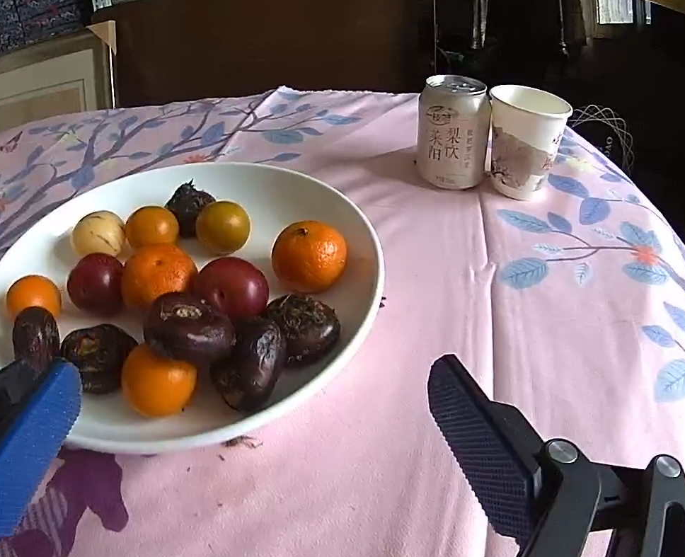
The surface at x=340, y=492 or the drink can at x=453, y=131: which one is farther away from the camera?
the drink can at x=453, y=131
The paper cup at x=528, y=142 or the surface at x=29, y=441: which one is farther away from the camera?
the paper cup at x=528, y=142
The surface at x=603, y=303 or the surface at x=425, y=518: which one is farther away from the camera?
the surface at x=603, y=303
The surface at x=168, y=150 or the surface at x=337, y=328: which one is farther away from the camera?
the surface at x=168, y=150
Report the depth value at the surface at x=165, y=132. (in cm)
46.3 cm
